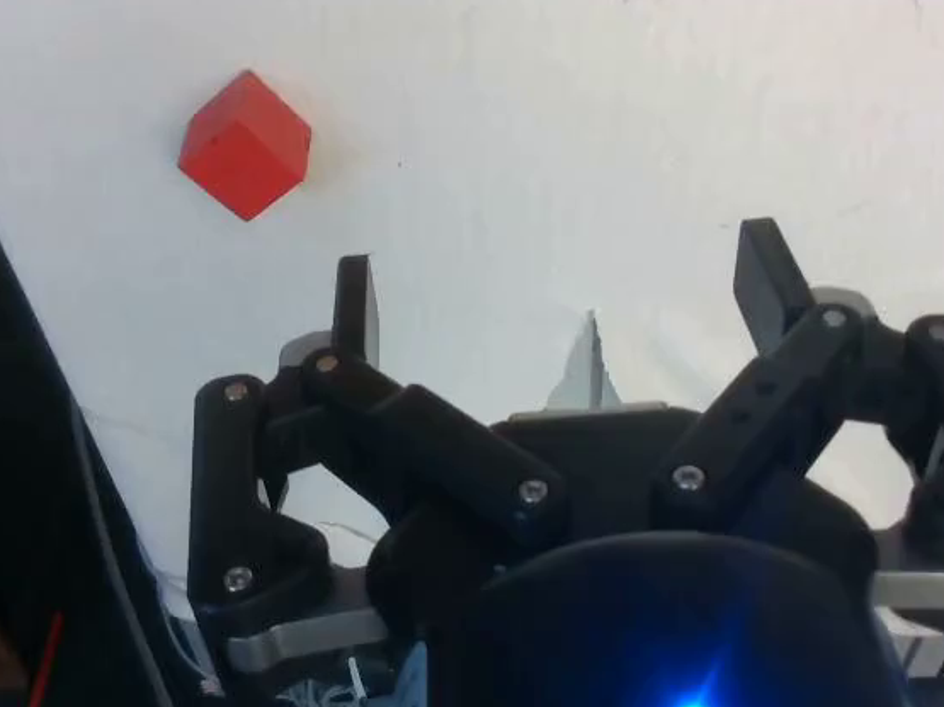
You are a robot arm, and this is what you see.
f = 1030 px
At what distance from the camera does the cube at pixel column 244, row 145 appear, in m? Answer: That's 0.543 m.
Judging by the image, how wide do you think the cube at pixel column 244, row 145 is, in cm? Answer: About 7.0 cm.
